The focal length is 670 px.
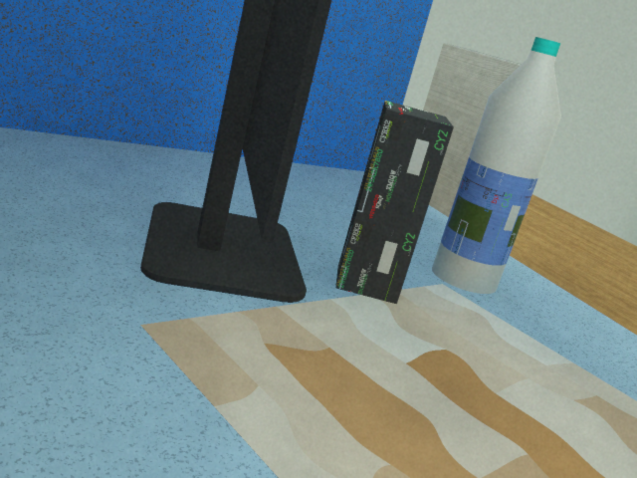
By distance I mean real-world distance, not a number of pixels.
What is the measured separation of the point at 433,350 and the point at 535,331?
17.9 cm

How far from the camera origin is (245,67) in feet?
2.17

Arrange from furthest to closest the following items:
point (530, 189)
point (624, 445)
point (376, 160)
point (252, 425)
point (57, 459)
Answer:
point (530, 189)
point (376, 160)
point (624, 445)
point (252, 425)
point (57, 459)

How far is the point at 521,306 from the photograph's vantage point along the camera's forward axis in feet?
2.74

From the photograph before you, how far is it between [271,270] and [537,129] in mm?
348

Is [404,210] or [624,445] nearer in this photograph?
[624,445]

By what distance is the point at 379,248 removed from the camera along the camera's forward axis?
721 millimetres

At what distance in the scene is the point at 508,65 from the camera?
2.73 meters

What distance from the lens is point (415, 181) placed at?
695mm

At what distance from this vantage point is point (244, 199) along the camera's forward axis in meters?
0.96

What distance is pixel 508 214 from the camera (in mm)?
805

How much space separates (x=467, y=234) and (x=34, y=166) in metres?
0.56

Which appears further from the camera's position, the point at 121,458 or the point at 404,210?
the point at 404,210

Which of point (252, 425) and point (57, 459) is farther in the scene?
point (252, 425)

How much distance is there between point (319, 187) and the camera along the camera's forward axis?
1.12 metres

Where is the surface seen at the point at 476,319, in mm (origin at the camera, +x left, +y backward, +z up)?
(-180, -759, -91)

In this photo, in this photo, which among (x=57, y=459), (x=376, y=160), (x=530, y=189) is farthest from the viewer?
(x=530, y=189)

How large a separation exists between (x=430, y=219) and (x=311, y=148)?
0.28 m

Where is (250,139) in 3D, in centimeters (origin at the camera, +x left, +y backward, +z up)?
(6.6, -64.9, 9.6)

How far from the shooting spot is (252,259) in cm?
73.2

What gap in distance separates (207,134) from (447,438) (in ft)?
2.51

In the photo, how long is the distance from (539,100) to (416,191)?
0.20m

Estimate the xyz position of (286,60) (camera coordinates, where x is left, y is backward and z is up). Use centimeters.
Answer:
(2.5, -50.7, 13.6)
